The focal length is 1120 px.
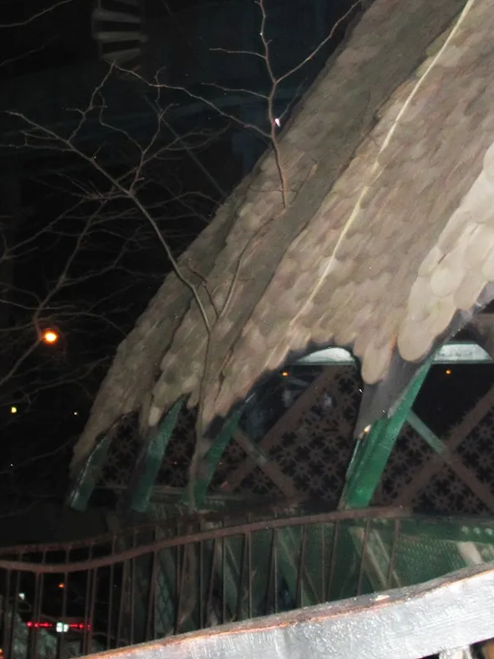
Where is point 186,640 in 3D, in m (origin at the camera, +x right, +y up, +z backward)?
(-0.12, -0.60, -2.29)

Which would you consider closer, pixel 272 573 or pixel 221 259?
pixel 272 573

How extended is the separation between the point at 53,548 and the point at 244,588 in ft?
5.93

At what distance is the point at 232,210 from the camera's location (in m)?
12.2

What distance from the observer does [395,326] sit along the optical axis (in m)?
7.54

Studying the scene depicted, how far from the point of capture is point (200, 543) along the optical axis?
8061 millimetres

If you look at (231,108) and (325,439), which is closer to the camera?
(325,439)

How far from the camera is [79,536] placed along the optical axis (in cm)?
1102

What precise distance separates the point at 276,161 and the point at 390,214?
2.67 metres

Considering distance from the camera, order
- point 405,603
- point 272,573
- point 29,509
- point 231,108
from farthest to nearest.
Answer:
point 231,108 → point 29,509 → point 272,573 → point 405,603

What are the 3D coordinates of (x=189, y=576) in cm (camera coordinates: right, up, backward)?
(-42, -177, -840)

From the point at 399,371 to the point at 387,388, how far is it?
148 mm

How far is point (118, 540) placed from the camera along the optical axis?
28.3ft

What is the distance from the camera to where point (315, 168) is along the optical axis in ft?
35.3

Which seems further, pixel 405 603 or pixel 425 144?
pixel 425 144

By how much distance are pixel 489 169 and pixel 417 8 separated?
4415 mm

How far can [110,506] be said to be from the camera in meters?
14.3

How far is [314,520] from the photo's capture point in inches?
295

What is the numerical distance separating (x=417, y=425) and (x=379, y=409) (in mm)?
1709

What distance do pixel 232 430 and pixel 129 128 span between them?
10981mm

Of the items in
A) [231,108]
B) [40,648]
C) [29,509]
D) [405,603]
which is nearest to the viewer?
[405,603]

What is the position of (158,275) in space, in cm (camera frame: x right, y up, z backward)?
(-130, 79, -1631)

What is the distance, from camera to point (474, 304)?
687cm
